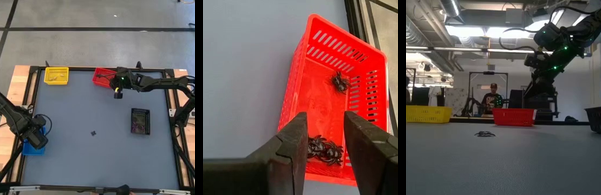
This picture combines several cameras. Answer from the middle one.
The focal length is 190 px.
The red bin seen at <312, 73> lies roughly 13.5 centimetres from the fingertips.
